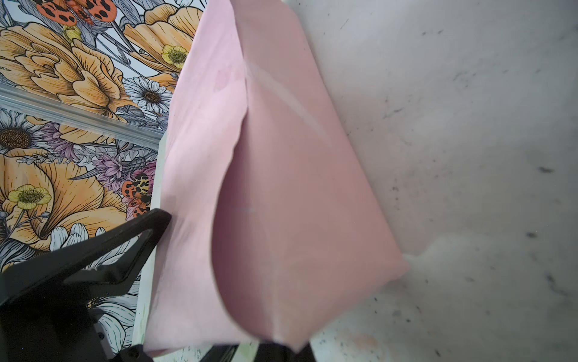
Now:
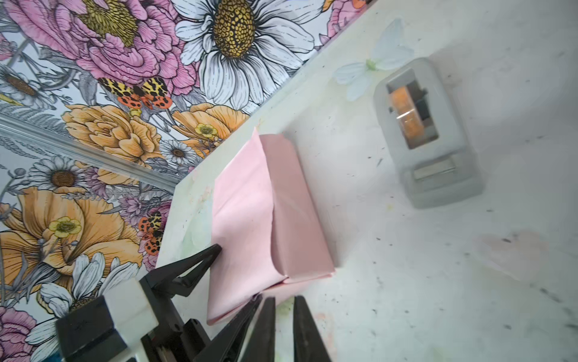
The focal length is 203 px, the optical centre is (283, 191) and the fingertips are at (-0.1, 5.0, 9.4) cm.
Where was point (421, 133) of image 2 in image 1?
out of view
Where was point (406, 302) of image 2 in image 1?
out of view
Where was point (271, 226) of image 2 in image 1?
[231, 156]
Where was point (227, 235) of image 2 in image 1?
[178, 191]
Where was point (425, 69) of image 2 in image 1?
out of view
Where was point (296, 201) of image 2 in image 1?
[299, 98]
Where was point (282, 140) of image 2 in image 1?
[276, 2]
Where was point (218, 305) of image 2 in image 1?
[161, 326]
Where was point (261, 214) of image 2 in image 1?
[222, 137]
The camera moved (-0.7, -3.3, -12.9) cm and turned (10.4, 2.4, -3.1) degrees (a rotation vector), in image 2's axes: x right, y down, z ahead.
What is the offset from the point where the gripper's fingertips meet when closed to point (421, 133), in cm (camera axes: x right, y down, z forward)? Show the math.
In image 1: out of view, so can't triangulate
Depth ≈ 17.1 cm
Right of the camera ≈ 11.7 cm
Down from the camera ≈ -4.6 cm
From the fingertips = (right, down, depth) − fingertips = (11.7, -4.6, 17.1) − (-0.1, 5.0, 9.4) = (11.8, -9.6, 7.7) cm
Is that point where the fingertips would close? no
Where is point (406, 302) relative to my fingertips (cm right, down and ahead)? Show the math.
In image 1: out of view, so can't triangulate
Depth ≈ 17.3 cm
Right of the camera ≈ 10.6 cm
Down from the camera ≈ 8.9 cm
From the fingertips = (right, down, depth) − fingertips = (10.6, 8.9, 17.3) − (-0.1, 5.0, 9.4) = (10.7, 3.9, 7.9) cm
Is that point where the fingertips would close? no
